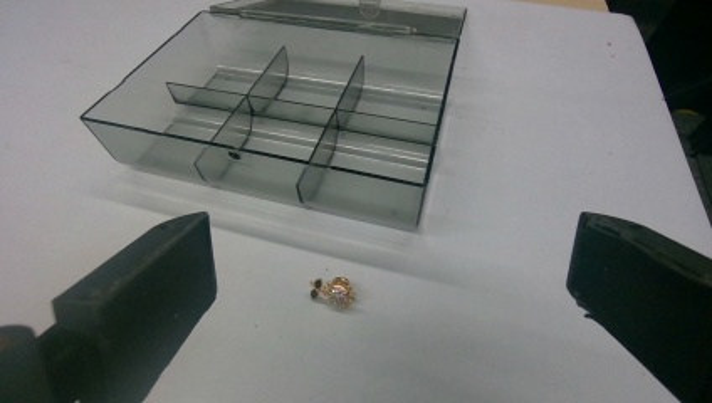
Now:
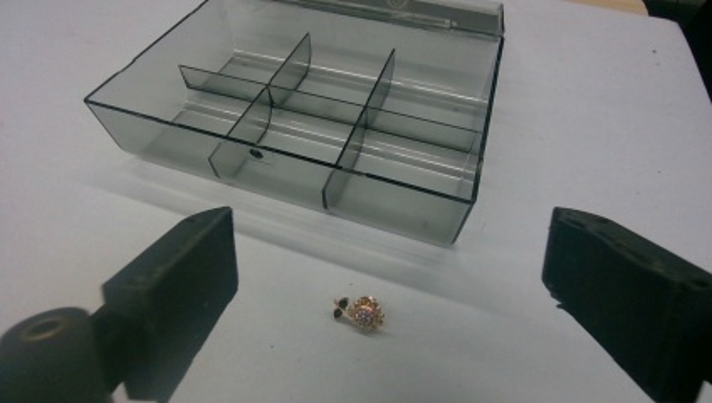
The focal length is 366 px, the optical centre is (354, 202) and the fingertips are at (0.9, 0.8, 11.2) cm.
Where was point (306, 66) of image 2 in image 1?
[284, 76]
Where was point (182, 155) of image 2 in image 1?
[172, 163]
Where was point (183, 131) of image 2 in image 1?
[171, 140]
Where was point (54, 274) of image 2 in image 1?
[59, 274]
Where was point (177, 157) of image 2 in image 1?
[167, 164]
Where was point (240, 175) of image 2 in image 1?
[226, 178]
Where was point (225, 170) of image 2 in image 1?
[211, 174]
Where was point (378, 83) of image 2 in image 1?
[348, 87]
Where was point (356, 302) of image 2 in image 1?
[329, 282]
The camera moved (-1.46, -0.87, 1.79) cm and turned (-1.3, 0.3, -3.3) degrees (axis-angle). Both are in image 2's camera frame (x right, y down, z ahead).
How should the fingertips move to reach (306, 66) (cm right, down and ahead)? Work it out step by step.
Match in image 1: (284, 76)
Lens distortion: small
Corrected for the turn = (284, 76) rotated by (1.3, -0.3, 3.3) degrees = (289, 63)
Disparity in x = 289 − 306 = -17 px
Pixels from centre = 289 − 354 = -65 px
Depth = (focal length × move right − pixels from centre × move ahead) ÷ disparity = (366 × (-1.46) − (-65) × 1.79) ÷ (-17) = (-534.36 − (-116.35)) ÷ (-17) = -418.01 ÷ (-17) = 24.6 cm
Right of the camera = (x − centre x) × depth ÷ focal length = (306 − 354) × 24.6 ÷ 366 = -3.2 cm
Down from the camera = (y − centre y) × depth ÷ focal length = (66 − 202) × 24.6 ÷ 366 = -9.1 cm
Offset = (right, down, depth) − fingertips = (-3.2, -9.1, 24.6) − (0.9, 0.8, 11.2) = (-4.1, -9.9, 13.4) cm
If I closed now, would that point be between the fingertips? no
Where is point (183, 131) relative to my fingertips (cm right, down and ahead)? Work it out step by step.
Match in image 1: (171, 140)
Lens distortion: small, but there's too little parallax to triangulate reliably
Depth by eye ≈ 15.9 cm
Right of the camera = (x − centre x) × depth ÷ focal length = (183 − 354) × 15.9 ÷ 366 = -7.4 cm
Down from the camera = (y − centre y) × depth ÷ focal length = (131 − 202) × 15.9 ÷ 366 = -3.1 cm
Offset = (right, down, depth) − fingertips = (-7.4, -3.1, 15.9) − (0.9, 0.8, 11.2) = (-8.3, -3.9, 4.7) cm
If I closed now, would that point be between the fingertips? no
